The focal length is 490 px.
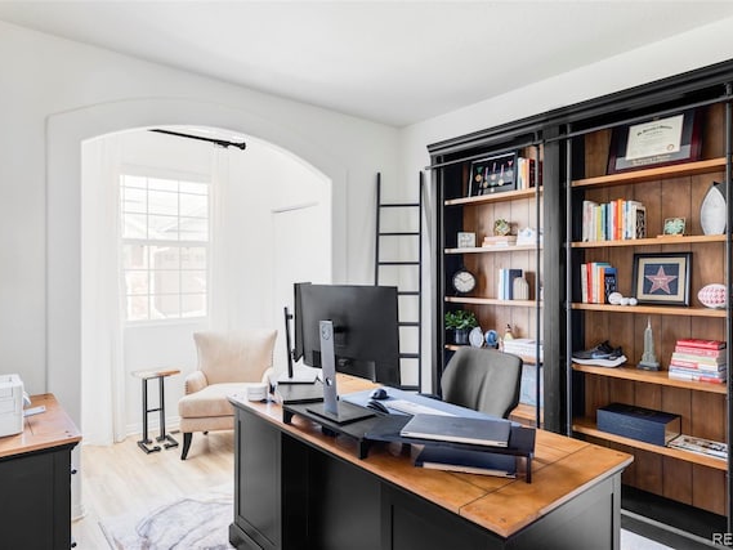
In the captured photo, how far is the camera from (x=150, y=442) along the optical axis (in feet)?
13.0

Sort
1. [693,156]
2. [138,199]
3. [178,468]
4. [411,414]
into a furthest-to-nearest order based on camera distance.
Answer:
1. [138,199]
2. [178,468]
3. [693,156]
4. [411,414]

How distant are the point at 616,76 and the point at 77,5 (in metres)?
2.93

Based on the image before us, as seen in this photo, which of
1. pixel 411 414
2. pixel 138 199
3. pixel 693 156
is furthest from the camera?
pixel 138 199

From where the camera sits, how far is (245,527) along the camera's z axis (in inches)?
93.6

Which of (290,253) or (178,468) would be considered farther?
(290,253)

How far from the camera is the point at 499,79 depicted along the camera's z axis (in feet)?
10.6

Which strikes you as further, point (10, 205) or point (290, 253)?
point (290, 253)

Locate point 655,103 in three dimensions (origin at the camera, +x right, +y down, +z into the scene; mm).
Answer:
(1510, -896, 2490)

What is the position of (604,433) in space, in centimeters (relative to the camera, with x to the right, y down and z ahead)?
(135, 90, 270)

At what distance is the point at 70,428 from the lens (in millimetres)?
2150

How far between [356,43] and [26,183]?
193cm

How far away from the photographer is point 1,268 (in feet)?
8.50

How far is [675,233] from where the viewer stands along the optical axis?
2529 mm

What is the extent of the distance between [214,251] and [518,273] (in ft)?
8.98

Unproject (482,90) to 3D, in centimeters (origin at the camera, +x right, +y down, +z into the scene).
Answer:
(83, -132, 345)

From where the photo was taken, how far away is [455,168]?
3.84 meters

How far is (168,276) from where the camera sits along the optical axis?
4.45 meters

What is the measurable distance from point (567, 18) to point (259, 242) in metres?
3.37

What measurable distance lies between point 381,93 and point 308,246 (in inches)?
62.0

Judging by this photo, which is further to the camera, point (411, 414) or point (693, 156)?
point (693, 156)

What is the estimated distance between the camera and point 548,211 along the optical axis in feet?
9.52

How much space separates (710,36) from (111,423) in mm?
4810
